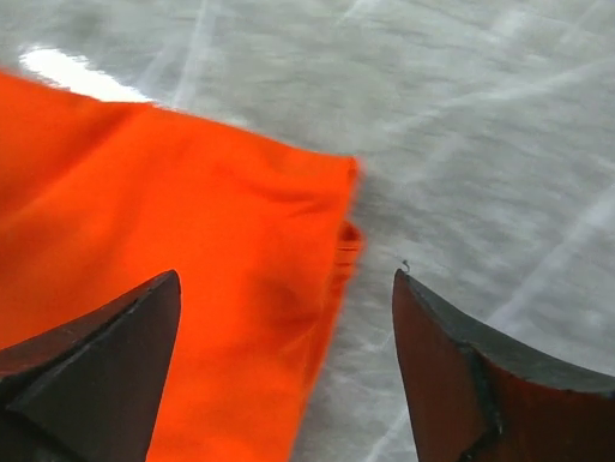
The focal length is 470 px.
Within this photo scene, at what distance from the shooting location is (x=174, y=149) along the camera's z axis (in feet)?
0.655

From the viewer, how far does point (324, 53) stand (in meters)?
0.215

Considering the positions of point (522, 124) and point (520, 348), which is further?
point (522, 124)

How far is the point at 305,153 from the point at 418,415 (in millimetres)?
125

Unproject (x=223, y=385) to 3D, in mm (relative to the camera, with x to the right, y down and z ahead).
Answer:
(-37, 69, 209)

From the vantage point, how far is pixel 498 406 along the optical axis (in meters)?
0.068

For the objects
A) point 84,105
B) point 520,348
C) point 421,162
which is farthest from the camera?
point 421,162

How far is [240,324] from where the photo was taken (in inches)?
8.14

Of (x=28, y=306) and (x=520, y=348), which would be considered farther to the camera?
(x=28, y=306)

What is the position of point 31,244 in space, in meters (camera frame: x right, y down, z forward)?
(-0.119, 0.006, 0.200)

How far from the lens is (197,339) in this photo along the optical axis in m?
0.207

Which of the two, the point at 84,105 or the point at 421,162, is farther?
the point at 421,162

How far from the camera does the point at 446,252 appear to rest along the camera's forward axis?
0.225 metres

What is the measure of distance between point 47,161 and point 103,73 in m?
0.050

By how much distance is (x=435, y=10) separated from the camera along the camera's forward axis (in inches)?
8.36

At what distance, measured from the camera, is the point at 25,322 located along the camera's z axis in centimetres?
20.5

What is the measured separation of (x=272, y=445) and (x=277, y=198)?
0.367 ft

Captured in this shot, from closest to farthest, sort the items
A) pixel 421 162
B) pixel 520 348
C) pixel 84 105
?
pixel 520 348
pixel 84 105
pixel 421 162

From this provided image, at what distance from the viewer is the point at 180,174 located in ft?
0.657

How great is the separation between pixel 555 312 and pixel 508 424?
188mm

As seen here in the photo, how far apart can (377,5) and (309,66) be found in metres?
0.041

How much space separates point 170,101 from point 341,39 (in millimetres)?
84

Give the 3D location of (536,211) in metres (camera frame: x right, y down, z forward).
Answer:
(0.108, -0.009, 0.223)
